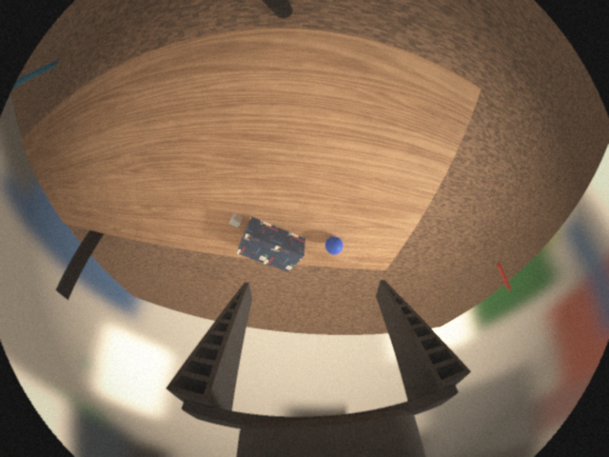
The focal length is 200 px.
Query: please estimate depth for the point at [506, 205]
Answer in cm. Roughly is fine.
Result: About 128 centimetres.
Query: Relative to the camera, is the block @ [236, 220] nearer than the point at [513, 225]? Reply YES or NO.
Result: YES
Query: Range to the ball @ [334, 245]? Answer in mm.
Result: I'd estimate 414 millimetres.
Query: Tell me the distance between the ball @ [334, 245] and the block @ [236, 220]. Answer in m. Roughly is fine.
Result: Best guess: 0.21 metres.
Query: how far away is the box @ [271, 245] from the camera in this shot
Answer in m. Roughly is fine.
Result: 0.39 metres, roughly.
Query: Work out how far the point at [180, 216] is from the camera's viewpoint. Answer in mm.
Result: Around 420 millimetres.
